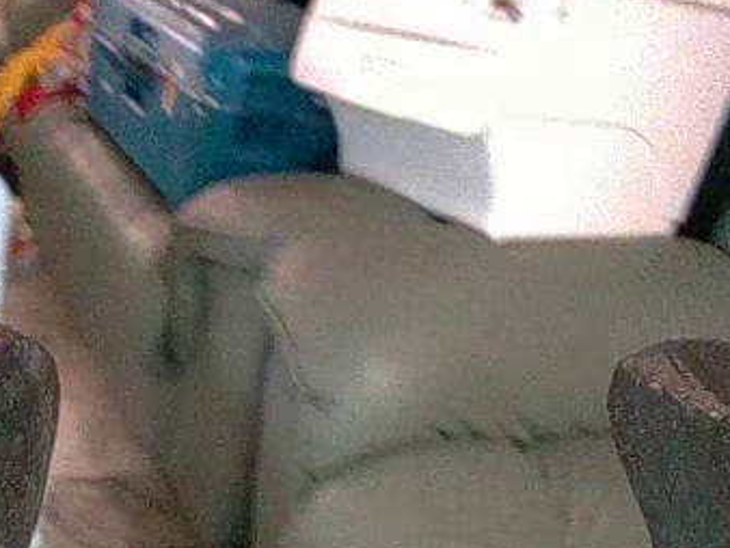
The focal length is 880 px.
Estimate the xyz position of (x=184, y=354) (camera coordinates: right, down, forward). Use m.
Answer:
(-0.219, 0.098, 1.048)

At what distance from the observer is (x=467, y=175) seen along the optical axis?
87.2 cm

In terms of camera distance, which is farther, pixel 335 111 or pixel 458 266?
pixel 335 111

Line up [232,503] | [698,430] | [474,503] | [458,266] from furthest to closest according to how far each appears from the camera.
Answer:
[232,503] → [458,266] → [474,503] → [698,430]

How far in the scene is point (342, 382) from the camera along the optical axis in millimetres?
708

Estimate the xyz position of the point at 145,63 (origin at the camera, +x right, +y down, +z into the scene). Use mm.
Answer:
(-295, -284, 1167)

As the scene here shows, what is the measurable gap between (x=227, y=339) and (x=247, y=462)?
14.1cm

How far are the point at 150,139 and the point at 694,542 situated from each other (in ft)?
3.725

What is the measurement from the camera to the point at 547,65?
2.685 ft

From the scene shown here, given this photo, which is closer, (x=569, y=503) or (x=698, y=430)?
(x=698, y=430)

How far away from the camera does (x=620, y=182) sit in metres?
0.955

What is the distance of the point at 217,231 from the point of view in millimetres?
910

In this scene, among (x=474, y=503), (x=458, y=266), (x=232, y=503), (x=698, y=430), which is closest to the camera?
(x=698, y=430)

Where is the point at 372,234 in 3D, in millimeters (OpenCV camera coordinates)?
(6, -38, 855)

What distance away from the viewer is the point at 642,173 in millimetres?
969

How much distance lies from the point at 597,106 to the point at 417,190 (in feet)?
0.632

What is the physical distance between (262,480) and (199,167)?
1.241ft

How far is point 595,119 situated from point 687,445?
839 millimetres

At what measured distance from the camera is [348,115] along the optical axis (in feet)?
3.311

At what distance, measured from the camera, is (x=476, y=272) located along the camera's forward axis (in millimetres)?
822

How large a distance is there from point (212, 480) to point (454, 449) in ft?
1.212

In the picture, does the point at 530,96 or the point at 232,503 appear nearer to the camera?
the point at 530,96

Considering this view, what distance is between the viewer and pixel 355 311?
0.744 meters
